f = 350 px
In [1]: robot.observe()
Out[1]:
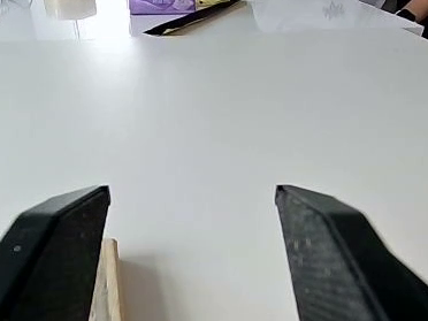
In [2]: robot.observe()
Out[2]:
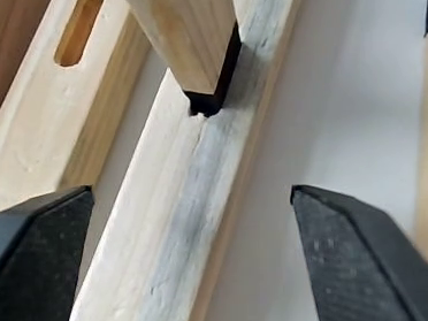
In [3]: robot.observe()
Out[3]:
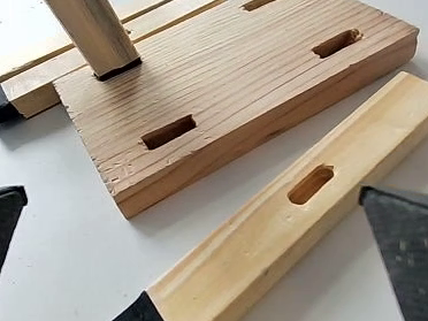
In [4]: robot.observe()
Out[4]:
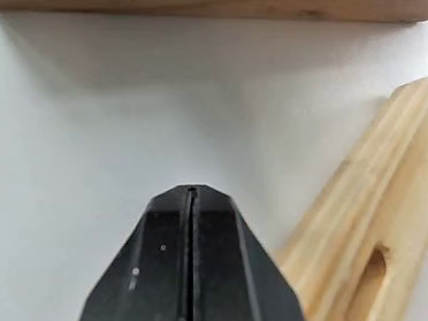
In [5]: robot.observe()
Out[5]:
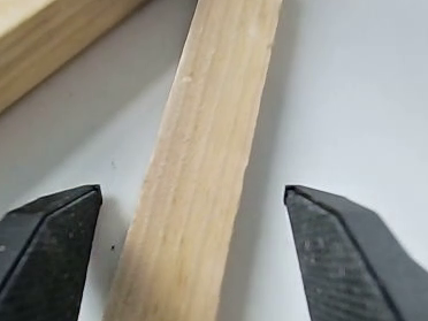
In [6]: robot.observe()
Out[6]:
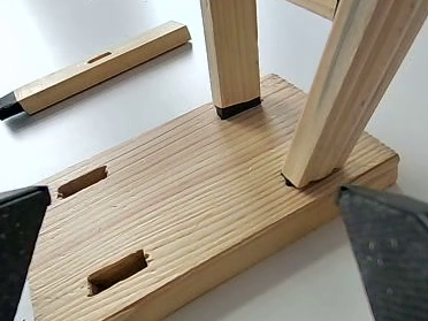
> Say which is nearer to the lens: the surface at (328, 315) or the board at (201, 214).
the surface at (328, 315)
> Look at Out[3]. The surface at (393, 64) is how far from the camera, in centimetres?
25 centimetres
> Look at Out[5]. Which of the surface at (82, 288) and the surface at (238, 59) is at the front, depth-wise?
the surface at (82, 288)
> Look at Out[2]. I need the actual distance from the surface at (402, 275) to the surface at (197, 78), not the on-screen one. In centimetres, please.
7 centimetres
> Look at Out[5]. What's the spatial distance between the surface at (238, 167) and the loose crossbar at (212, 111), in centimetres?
2 centimetres
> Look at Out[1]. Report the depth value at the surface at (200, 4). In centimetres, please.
65 centimetres
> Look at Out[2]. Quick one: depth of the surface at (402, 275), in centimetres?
6 centimetres
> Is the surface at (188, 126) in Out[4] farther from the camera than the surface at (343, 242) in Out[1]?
yes
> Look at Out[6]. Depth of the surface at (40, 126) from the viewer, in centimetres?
36 centimetres
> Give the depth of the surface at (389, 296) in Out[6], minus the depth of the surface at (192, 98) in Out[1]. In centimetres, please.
-26 centimetres
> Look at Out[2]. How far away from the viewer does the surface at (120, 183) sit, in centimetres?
13 centimetres
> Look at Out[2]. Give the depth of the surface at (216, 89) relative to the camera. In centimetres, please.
11 centimetres
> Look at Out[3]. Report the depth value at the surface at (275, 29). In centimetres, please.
26 centimetres
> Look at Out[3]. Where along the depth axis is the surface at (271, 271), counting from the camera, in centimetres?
16 centimetres
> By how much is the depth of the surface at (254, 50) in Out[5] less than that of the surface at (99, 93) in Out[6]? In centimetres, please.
27 centimetres
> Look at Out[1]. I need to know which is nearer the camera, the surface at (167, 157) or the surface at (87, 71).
the surface at (167, 157)
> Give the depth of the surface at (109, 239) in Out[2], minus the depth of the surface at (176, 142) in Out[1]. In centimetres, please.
-16 centimetres
